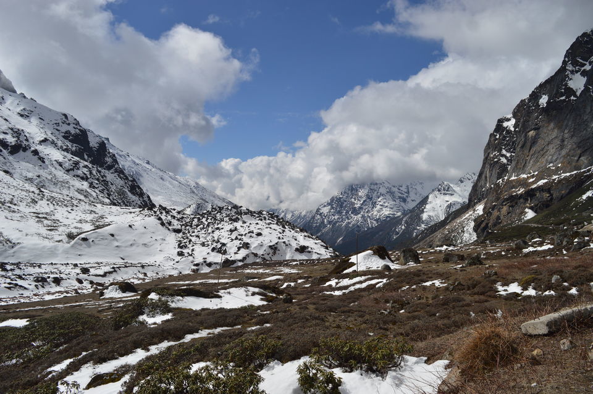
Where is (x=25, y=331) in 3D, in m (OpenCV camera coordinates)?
(-20.27, 10.03, 21.20)

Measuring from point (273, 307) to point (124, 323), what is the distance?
11.2 meters

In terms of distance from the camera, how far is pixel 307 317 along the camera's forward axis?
17.3m

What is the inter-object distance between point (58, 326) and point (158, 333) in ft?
40.7

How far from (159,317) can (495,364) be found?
21331 mm

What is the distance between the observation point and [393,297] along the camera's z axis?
864 inches

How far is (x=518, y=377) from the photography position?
197 inches

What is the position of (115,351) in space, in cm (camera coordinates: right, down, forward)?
(-852, 724, 1334)

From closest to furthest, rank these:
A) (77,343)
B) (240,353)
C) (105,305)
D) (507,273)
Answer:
(240,353) < (77,343) < (507,273) < (105,305)

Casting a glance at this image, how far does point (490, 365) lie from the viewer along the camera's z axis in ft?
18.6

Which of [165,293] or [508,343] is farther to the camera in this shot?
[165,293]

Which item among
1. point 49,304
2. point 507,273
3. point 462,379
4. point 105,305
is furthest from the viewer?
point 49,304

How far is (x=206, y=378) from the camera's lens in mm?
7082

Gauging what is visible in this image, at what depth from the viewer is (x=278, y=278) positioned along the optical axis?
59.2m

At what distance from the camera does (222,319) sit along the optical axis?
750 inches

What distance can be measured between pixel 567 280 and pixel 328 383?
58.5ft

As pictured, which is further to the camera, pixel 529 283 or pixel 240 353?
pixel 529 283

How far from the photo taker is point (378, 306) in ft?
67.3

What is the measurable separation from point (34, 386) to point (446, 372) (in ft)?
46.6

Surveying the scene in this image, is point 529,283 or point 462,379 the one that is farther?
point 529,283

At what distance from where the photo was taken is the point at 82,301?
146 feet

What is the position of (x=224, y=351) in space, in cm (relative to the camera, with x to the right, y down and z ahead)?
(-273, 587, 1078)

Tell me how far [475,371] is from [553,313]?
8.44ft
